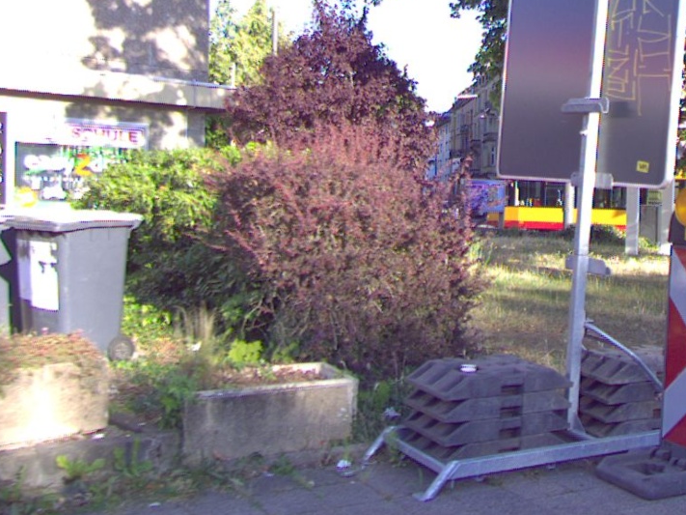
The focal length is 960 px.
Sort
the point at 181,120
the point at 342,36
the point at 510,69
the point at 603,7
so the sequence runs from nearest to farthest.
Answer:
the point at 603,7 < the point at 510,69 < the point at 342,36 < the point at 181,120

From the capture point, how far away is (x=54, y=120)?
24.8 meters

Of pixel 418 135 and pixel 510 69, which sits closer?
pixel 510 69

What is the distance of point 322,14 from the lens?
13.0 metres

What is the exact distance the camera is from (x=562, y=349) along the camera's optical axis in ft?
24.1

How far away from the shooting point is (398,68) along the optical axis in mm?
13570

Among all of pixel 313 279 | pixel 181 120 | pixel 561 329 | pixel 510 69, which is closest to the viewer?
pixel 510 69

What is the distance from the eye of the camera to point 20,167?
24.3 metres

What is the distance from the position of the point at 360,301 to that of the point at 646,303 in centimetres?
495

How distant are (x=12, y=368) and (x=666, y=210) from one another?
2076 cm

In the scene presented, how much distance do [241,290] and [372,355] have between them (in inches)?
57.3

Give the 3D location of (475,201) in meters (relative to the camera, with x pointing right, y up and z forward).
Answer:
(0.92, 0.38, 6.55)

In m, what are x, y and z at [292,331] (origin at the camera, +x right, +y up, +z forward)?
(-0.31, -0.46, 6.34)

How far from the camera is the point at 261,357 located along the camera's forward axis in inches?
227

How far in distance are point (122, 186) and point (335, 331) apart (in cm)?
481

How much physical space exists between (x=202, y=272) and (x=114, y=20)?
1889 cm

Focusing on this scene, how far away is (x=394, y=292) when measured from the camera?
6.32 metres

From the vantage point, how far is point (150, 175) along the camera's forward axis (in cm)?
946

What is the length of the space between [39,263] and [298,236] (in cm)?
199

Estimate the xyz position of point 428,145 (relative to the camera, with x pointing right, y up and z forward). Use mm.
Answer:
(1202, 1487, 13085)

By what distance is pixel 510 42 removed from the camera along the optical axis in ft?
19.5

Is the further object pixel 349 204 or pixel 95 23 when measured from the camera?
pixel 95 23

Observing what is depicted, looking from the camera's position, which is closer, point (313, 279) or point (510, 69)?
point (510, 69)
